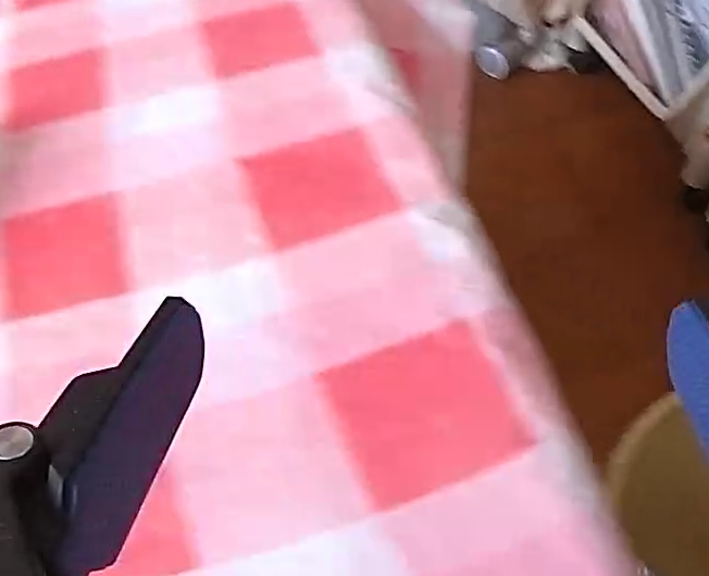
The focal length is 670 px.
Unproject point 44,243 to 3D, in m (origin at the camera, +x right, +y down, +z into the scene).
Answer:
(-0.130, -0.012, 0.261)

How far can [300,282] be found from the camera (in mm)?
251

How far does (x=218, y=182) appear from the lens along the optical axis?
28.0 cm

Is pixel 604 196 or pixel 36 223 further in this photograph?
pixel 604 196

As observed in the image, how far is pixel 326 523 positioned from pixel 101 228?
150 mm

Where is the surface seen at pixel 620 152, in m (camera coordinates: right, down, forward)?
(0.374, -0.182, 0.879)

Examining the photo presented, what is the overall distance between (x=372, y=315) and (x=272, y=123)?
0.366ft

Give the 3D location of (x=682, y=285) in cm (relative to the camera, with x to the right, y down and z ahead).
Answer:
(39.7, 1.1, 75.5)

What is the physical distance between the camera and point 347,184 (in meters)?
0.277

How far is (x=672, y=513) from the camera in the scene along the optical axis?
54.5cm

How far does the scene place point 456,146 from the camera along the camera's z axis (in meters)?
0.401

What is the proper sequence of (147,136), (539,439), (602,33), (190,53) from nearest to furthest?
(539,439)
(147,136)
(190,53)
(602,33)

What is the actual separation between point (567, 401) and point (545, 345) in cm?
7.1

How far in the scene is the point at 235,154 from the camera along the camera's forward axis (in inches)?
11.35

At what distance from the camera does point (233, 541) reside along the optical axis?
197 mm

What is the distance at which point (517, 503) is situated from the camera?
0.199 m

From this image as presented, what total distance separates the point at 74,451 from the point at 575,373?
26.78 inches

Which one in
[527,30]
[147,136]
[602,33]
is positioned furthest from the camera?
[527,30]

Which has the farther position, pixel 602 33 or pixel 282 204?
pixel 602 33

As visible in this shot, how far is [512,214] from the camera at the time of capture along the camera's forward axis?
32.28 inches

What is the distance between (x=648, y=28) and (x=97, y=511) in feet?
2.755

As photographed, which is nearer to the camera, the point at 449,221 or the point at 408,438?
the point at 408,438

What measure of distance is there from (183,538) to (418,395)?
0.091m
